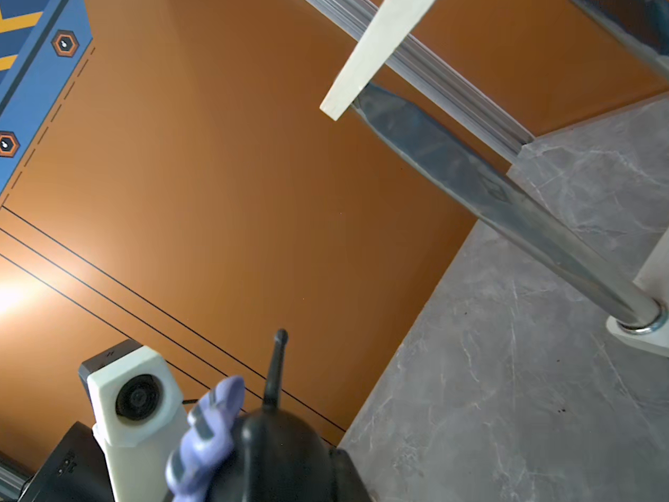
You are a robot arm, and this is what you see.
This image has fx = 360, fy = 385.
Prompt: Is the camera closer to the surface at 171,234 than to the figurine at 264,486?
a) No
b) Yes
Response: a)

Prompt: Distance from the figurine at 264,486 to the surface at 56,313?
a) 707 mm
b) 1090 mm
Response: a)

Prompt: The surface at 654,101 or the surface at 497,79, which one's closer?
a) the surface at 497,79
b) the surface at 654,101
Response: b)

